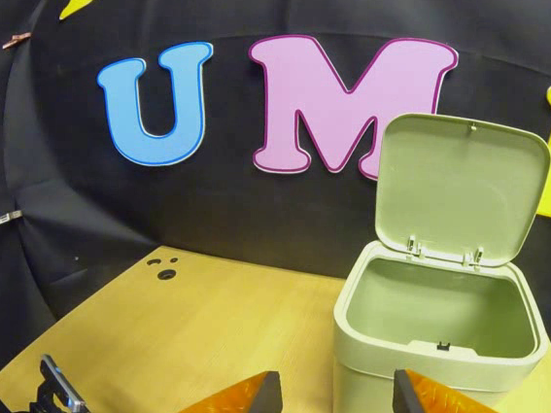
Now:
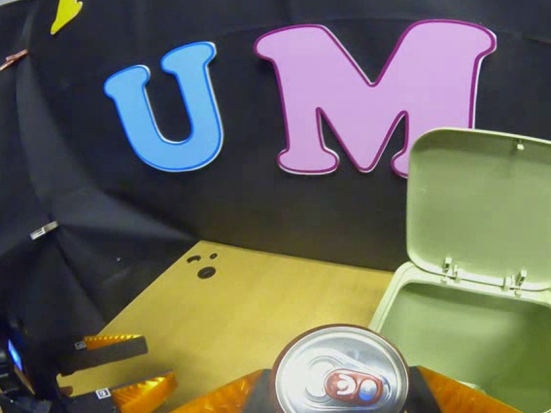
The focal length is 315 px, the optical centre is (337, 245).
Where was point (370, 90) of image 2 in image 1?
[346, 97]
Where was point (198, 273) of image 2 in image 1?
[158, 275]
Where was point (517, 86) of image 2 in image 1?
[472, 98]
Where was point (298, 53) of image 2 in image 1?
[287, 60]
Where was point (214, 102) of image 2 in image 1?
[201, 99]
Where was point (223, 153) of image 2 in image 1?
[202, 149]
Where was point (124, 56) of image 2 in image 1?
[125, 48]
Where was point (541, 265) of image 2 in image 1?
[496, 242]
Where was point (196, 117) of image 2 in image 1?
[182, 112]
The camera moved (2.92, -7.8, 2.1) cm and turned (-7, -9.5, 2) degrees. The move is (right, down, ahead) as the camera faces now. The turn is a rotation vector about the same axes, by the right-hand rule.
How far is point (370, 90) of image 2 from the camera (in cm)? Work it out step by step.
Same point in image 1: (346, 97)
Lens distortion: too large to triangulate
Depth ~ 39.7 cm
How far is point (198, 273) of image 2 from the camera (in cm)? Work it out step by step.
Same point in image 1: (158, 275)
Lens distortion: too large to triangulate
Depth ~ 79.1 cm
